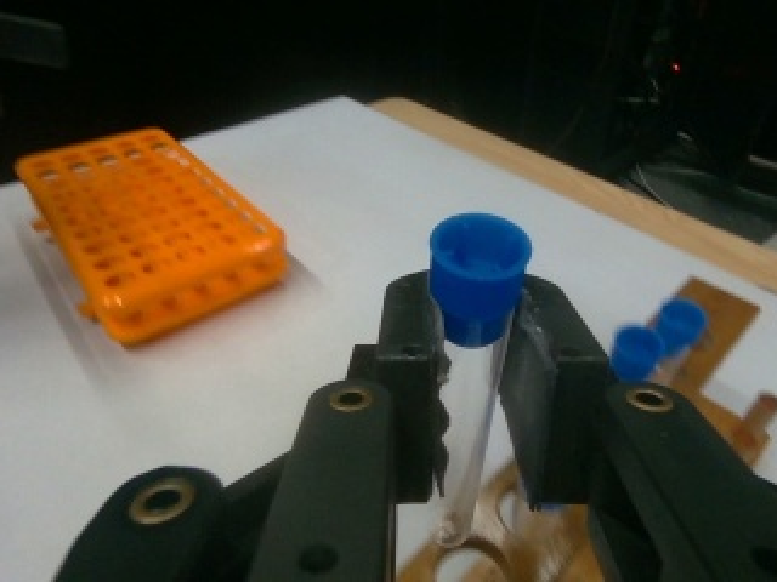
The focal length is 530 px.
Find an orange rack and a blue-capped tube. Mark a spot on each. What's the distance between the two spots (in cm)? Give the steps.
Orange rack: at (173, 248), depth ≈ 34.8 cm
Blue-capped tube: at (479, 246), depth ≈ 7.9 cm
Gap across the image ≈ 17.1 cm
Depth gap = 34.8 - 7.9 = 26.9 cm
Straight-line distance = √(gap across the image² + depth gap²) = √(17.1² + 26.9²) = 31.9 cm
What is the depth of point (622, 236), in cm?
45.6
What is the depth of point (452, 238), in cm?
7.8
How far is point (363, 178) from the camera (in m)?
0.532
